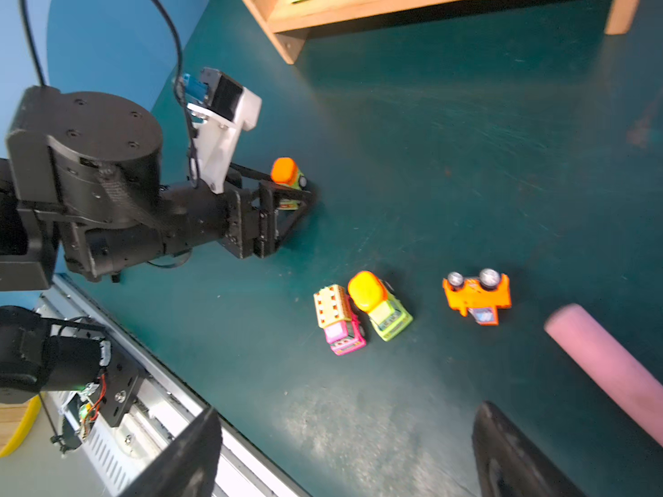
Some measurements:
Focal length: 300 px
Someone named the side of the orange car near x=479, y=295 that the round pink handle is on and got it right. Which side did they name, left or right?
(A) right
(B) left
A
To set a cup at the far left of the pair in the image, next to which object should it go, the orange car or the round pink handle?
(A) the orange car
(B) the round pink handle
A
